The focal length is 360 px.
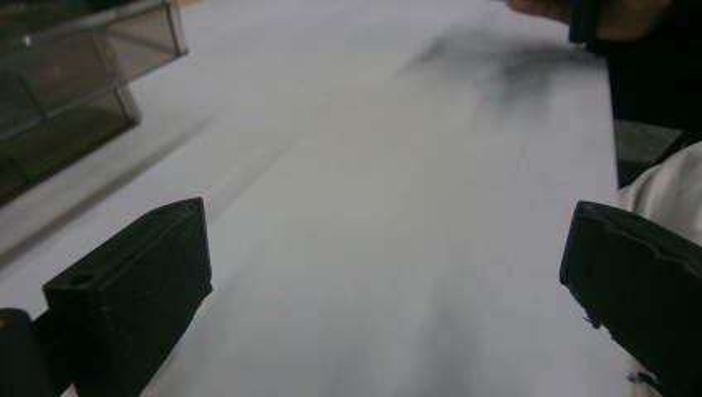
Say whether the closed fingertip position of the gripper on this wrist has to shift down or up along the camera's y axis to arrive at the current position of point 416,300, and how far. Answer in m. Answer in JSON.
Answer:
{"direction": "down", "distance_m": 0.040}

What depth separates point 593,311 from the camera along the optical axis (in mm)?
72

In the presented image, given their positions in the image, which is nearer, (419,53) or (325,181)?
(325,181)

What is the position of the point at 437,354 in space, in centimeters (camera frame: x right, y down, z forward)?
(3.6, 6.5, 14.9)

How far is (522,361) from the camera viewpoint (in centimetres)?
14.8

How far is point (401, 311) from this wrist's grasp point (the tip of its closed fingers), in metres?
0.067

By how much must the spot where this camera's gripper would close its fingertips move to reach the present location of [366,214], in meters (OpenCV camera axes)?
(-0.001, 0.001, 0.092)

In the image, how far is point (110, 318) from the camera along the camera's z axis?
0.058m

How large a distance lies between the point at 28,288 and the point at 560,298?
0.822ft

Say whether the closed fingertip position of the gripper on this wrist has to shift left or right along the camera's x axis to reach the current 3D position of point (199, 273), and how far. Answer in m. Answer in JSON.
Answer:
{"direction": "left", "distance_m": 0.045}

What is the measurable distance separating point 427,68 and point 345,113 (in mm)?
117

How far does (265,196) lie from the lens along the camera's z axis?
0.215 metres

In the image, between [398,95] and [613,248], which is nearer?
[613,248]

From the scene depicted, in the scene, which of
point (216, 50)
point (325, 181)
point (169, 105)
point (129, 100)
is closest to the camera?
point (325, 181)

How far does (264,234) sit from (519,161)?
176 millimetres

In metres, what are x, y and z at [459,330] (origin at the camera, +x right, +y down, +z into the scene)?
(0.047, 0.058, 0.157)

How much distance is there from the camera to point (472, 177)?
0.232 m

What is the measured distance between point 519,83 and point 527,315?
243 millimetres

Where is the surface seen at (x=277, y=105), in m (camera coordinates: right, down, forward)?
(-0.060, -0.076, 0.292)

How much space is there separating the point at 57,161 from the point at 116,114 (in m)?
0.048

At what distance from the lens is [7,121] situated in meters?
0.134

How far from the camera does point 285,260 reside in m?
0.182

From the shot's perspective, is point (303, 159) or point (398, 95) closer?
point (303, 159)

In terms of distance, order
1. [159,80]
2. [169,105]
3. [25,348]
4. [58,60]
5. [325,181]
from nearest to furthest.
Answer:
[25,348], [58,60], [325,181], [169,105], [159,80]

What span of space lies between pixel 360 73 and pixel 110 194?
0.227 m

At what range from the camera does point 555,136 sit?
0.268m

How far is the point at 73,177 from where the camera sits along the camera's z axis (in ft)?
0.733
